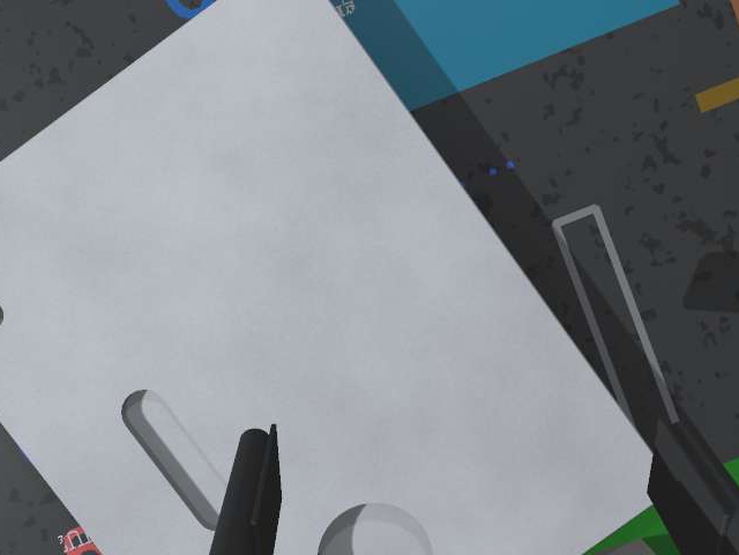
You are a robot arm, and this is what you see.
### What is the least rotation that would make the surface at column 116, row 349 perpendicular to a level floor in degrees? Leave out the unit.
90

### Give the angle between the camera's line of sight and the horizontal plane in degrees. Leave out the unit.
87

